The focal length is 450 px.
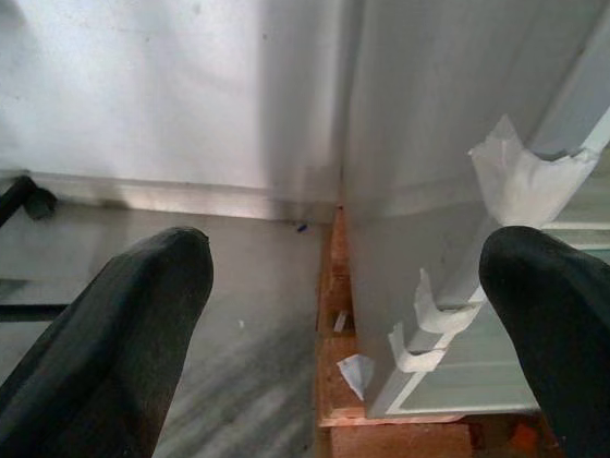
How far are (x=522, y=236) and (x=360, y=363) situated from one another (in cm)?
50.2

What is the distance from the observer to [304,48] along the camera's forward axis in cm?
60.2

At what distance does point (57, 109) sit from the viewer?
2.359 feet

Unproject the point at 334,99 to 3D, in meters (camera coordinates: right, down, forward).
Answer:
(0.046, -0.197, 0.668)

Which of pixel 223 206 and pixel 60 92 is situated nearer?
pixel 60 92

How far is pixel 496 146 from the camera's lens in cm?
17.5

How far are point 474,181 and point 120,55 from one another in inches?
23.38

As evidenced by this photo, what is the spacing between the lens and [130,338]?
6.4cm

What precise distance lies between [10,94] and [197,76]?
309 millimetres

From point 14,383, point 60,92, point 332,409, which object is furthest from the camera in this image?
point 60,92

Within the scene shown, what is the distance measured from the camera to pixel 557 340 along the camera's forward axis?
0.246 feet

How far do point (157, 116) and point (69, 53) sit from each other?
147 millimetres

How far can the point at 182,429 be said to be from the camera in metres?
0.712

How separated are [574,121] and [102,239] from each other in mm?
895

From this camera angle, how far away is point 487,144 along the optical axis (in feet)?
0.599

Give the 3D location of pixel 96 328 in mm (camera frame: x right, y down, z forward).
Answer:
(-29, 14, 63)

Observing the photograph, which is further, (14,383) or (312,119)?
(312,119)

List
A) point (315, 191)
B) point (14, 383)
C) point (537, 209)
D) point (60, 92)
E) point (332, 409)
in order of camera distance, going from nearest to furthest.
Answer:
point (14, 383), point (537, 209), point (332, 409), point (60, 92), point (315, 191)

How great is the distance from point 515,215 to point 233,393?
0.668 metres

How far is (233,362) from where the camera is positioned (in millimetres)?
771

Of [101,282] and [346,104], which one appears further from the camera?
[346,104]

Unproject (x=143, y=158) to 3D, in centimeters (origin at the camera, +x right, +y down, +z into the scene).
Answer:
(-29.3, -12.8, 80.5)

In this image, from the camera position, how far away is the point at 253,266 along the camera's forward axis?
0.866 metres
